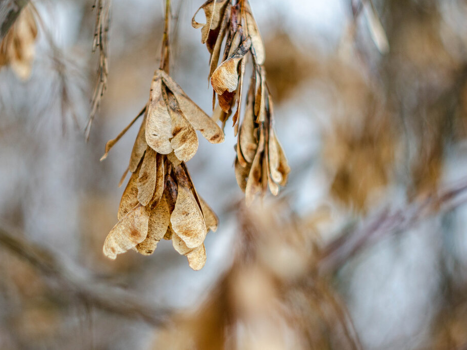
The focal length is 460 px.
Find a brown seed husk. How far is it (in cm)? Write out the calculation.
Location: (188, 216)
Edge pixels: (178, 176), (195, 246)
Size in pixels = sqrt((195 - 178)**2 + (246 - 176)**2) = 72 px
Actual size ~ 3.1 cm
Distance = focal length * actual size / size in pixels = 460 * 3.1 / 72 = 19.8 cm
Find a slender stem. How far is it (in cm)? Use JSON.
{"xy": [167, 20], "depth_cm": 22.1}
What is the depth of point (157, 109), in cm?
19.8
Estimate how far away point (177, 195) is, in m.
0.201
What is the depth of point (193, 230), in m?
0.194
